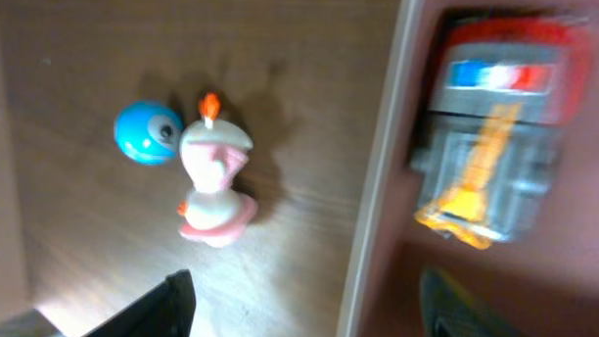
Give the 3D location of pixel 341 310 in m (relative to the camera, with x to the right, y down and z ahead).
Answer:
(0.034, 0.117, 0.261)

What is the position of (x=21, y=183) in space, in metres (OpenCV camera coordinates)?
(-0.513, 0.028, 0.578)

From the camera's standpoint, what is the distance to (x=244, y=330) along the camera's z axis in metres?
0.326

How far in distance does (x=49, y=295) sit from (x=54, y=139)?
316 mm

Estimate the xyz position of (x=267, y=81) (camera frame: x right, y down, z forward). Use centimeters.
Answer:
(-2.7, -7.3, 26.7)

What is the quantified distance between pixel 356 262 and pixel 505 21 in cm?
18.2

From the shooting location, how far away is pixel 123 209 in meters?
0.410

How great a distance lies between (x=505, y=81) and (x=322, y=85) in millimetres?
140

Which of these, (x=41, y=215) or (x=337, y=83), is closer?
(x=337, y=83)

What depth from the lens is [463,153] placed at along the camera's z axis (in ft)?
0.424

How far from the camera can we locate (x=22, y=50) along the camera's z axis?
496mm

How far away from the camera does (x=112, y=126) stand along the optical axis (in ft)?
1.304

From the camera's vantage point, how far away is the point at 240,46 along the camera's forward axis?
276 millimetres

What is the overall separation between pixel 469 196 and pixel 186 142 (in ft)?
0.673

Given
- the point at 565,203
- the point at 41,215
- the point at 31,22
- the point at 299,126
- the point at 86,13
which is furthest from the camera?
the point at 41,215

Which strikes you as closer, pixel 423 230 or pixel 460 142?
pixel 460 142

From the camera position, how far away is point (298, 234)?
0.894 feet

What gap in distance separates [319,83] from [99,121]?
0.324 meters

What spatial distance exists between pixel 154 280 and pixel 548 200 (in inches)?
16.17

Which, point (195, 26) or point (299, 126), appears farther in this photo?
point (195, 26)

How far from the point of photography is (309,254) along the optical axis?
0.884ft

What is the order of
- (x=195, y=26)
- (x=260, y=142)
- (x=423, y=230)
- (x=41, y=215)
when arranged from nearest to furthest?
(x=423, y=230), (x=260, y=142), (x=195, y=26), (x=41, y=215)

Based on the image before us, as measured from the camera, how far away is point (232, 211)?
0.886 feet
